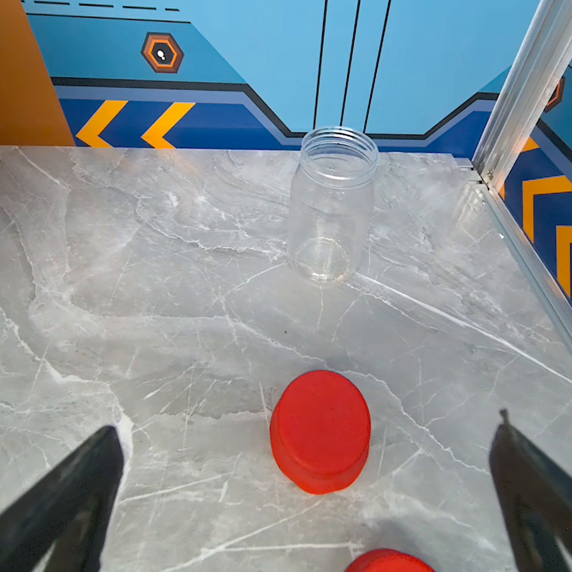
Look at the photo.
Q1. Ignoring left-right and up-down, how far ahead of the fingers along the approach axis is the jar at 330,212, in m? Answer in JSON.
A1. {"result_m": 0.218}

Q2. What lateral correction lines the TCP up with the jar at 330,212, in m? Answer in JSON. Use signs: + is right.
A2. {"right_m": 0.017}

